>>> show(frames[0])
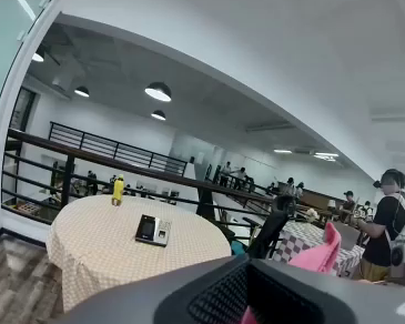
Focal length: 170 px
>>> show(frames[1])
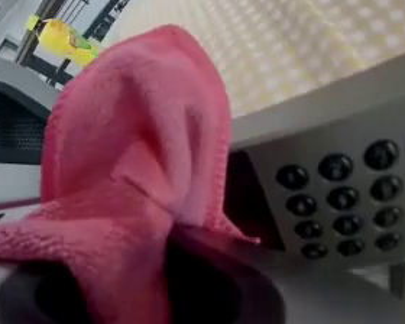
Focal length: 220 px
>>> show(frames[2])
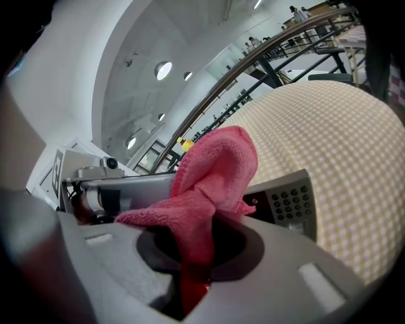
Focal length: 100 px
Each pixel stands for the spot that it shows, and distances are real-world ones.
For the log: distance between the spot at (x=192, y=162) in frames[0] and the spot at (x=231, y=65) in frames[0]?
about 7.9 meters
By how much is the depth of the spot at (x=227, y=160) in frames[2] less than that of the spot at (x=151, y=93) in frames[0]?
3.9 meters
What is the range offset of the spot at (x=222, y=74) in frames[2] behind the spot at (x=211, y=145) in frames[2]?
about 5.5 meters
